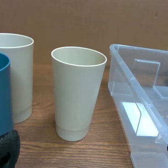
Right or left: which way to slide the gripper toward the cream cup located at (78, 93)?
left

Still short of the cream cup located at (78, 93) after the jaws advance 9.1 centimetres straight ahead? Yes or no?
yes

